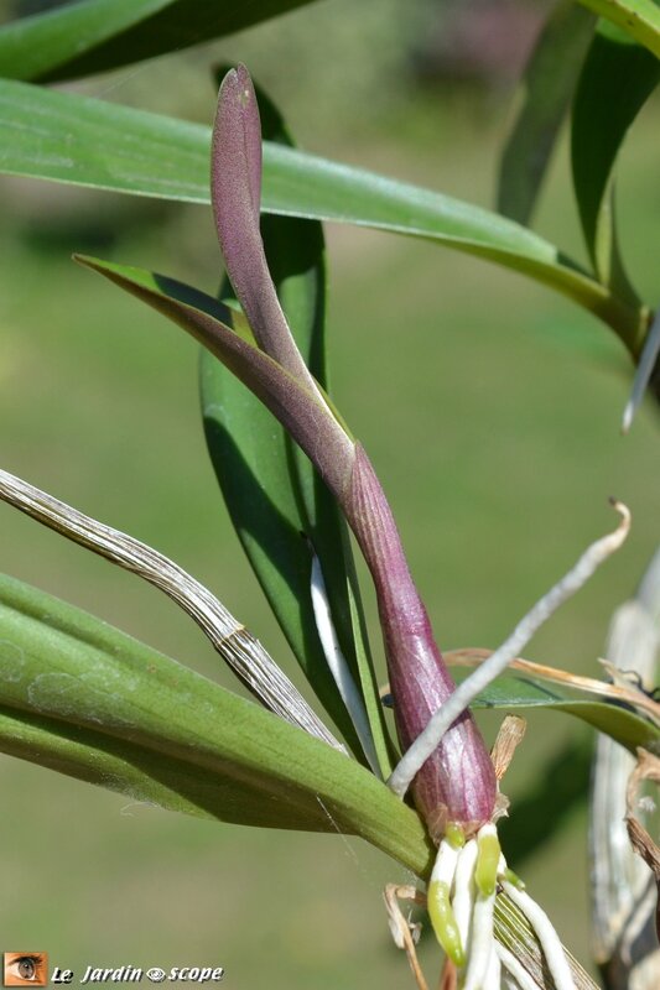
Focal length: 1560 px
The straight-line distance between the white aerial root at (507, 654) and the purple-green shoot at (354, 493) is 3.0 cm.
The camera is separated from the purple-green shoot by 21.3 cm.
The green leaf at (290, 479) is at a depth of 25.1 cm.
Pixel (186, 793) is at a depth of 21.3 cm.
